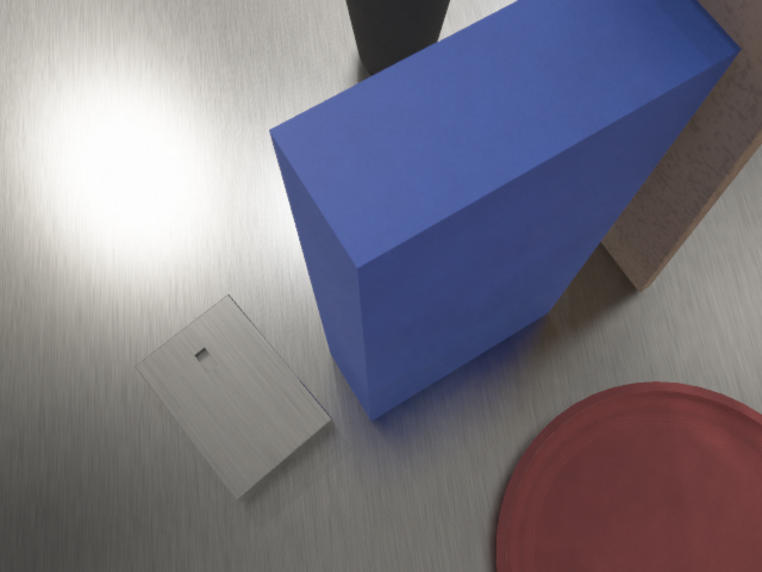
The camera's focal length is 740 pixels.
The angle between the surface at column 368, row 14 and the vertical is 7°.
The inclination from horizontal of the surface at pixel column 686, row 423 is 15°.
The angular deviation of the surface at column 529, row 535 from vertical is 73°.
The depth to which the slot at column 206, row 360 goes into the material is 0.4cm.
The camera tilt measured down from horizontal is 71°.
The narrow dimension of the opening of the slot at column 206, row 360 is 0.6cm.
